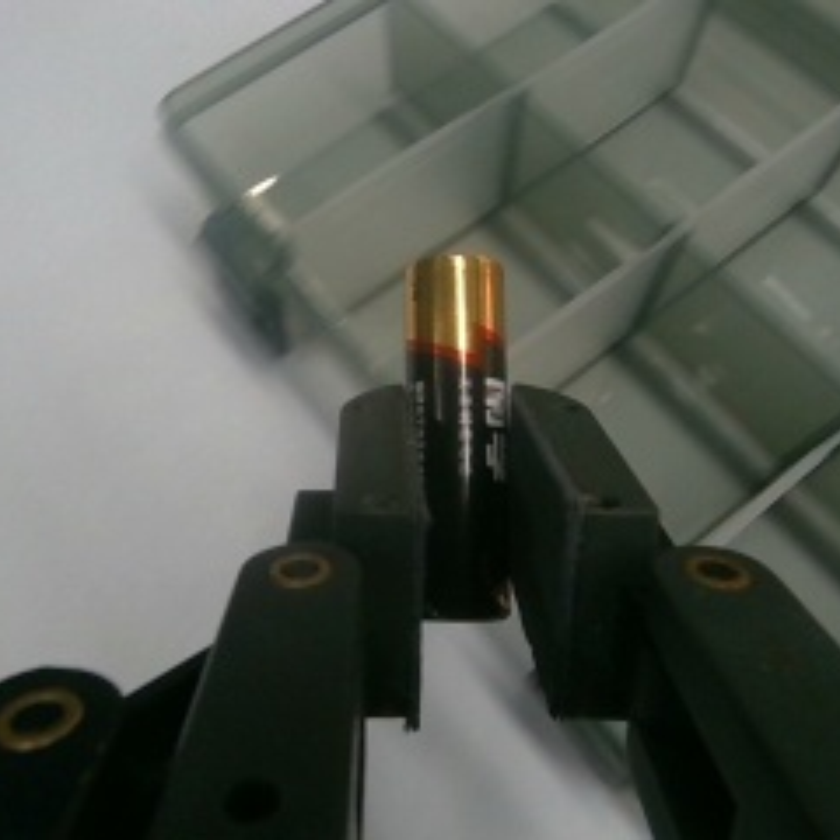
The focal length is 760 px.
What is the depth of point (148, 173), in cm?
21.5
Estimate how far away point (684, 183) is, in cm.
20.1
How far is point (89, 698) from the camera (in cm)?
6.0
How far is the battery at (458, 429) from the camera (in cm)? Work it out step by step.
True span ≈ 4.6 cm
Edge pixels: (458, 257), (458, 617)
Span in the image = 617 − 257 = 360 px
Depth = focal length × true span ÷ span in the image = 760 × 4.6 ÷ 360 = 9.7 cm
